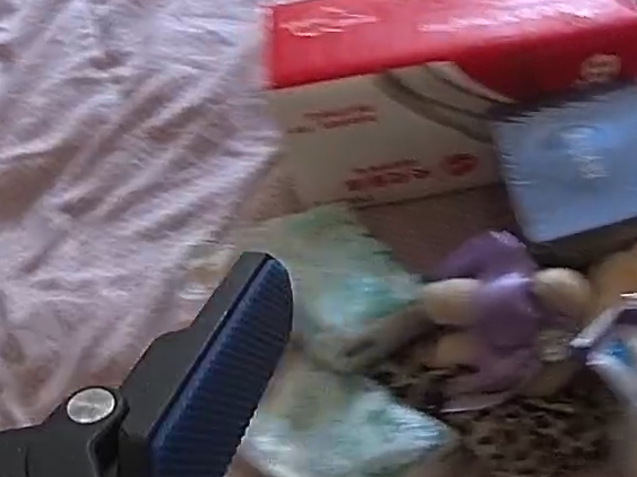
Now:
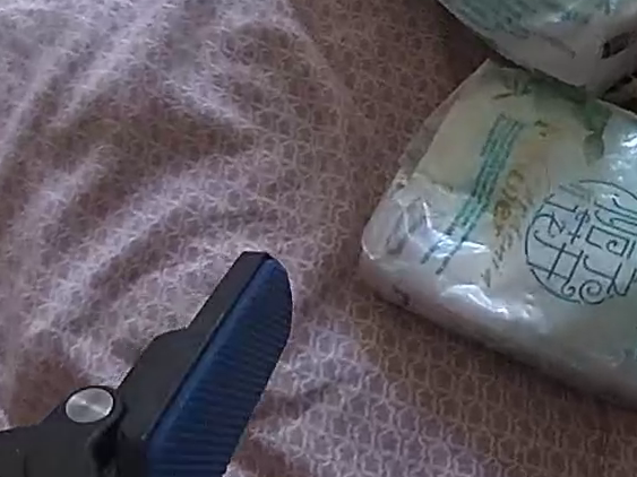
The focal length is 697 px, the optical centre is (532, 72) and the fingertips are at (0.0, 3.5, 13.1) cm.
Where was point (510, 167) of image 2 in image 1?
[306, 408]
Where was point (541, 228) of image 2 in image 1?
[313, 441]
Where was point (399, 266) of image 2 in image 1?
[251, 453]
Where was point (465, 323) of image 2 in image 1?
out of view
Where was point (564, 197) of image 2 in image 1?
[325, 427]
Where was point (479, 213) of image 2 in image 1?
[289, 430]
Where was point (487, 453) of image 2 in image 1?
out of view
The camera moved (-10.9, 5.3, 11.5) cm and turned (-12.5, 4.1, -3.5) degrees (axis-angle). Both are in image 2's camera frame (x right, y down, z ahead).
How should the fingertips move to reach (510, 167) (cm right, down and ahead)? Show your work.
Same point in image 1: (306, 408)
Lens distortion: too large to triangulate
Estimated depth ≈ 14.2 cm
Right of the camera = (x - centre x) * depth / focal length = (510 - 532) * 14.2 / 697 = -0.4 cm
Down from the camera = (y - centre y) * depth / focal length = (167 - 72) * 14.2 / 697 = 1.9 cm
Offset = (right, down, depth) - fingertips = (-0.4, 1.9, 14.2) - (0.0, 3.5, 13.1) = (-0.4, -1.6, 1.1) cm
Would the fingertips close on that exact spot? no
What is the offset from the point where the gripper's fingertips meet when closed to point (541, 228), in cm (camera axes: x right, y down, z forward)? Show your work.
Same point in image 1: (313, 441)
Lens distortion: too large to triangulate
Estimated depth ≈ 13.3 cm
Right of the camera = (x - centre x) * depth / focal length = (541 - 532) * 13.3 / 697 = 0.2 cm
Down from the camera = (y - centre y) * depth / focal length = (228 - 72) * 13.3 / 697 = 3.0 cm
Offset = (right, down, depth) - fingertips = (0.2, 3.0, 13.3) - (0.0, 3.5, 13.1) = (0.2, -0.5, 0.2) cm
Would the fingertips close on that exact spot? yes
